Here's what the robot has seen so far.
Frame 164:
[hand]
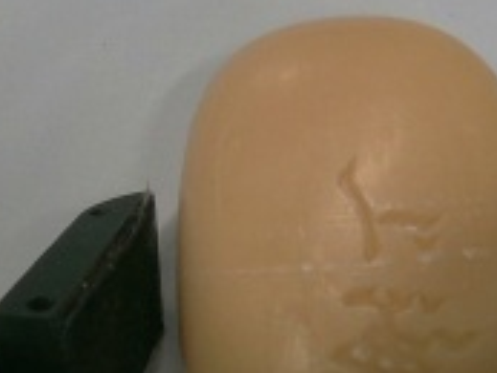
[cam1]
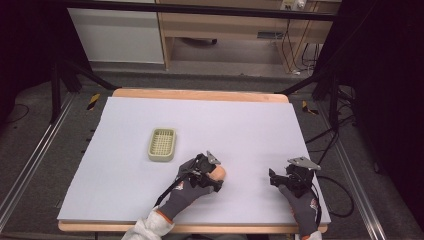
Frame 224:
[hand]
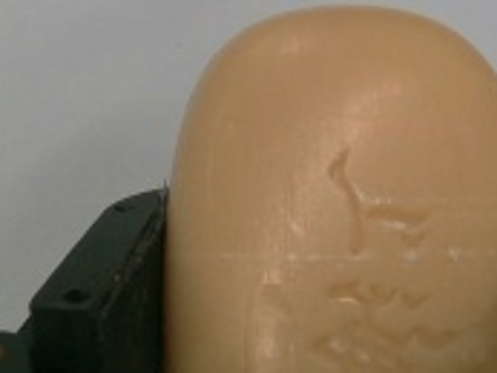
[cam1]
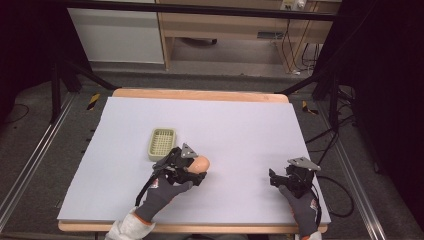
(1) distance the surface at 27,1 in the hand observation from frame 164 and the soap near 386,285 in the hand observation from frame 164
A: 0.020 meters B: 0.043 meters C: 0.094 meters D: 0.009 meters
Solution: C
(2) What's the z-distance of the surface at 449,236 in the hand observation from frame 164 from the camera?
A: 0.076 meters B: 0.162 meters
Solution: A
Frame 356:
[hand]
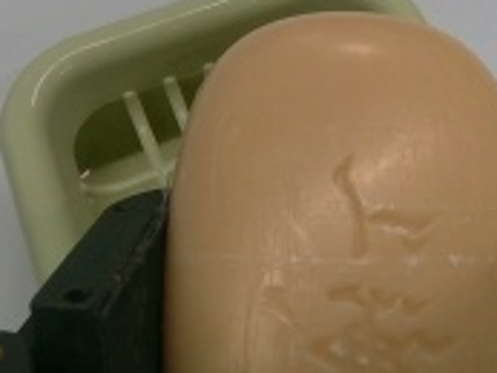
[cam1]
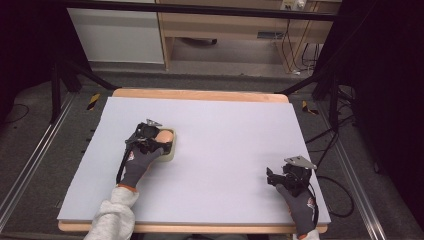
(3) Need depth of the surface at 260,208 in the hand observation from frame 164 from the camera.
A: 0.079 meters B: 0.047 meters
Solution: A
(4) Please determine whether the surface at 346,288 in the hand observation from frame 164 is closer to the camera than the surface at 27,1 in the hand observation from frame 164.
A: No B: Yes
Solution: B
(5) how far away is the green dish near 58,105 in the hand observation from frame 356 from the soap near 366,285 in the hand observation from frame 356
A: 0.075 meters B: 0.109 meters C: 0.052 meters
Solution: A
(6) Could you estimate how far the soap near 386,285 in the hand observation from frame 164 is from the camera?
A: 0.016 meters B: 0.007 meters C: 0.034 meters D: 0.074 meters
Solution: D
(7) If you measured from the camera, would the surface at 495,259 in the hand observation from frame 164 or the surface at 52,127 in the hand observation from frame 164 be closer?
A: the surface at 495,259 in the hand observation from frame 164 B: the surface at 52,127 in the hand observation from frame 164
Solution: A
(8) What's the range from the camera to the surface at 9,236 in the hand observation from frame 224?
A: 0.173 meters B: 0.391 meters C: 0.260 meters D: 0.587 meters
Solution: A
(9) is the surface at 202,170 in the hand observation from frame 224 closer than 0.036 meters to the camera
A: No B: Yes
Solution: A
